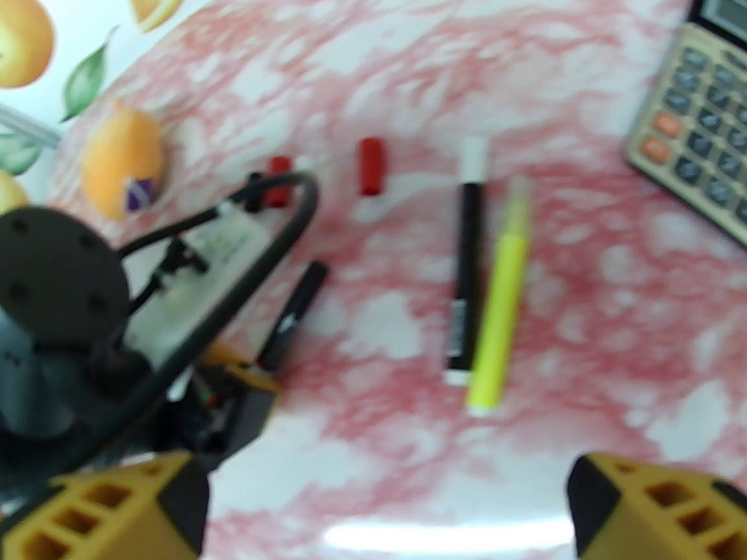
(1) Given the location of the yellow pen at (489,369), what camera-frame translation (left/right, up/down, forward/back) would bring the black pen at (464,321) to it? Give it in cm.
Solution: right 1.2 / down 2.4 / back 1.0
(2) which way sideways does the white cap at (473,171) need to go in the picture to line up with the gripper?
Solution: left
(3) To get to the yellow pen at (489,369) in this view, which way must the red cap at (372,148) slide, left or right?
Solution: right
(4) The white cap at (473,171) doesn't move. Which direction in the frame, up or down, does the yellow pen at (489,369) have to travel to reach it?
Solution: up
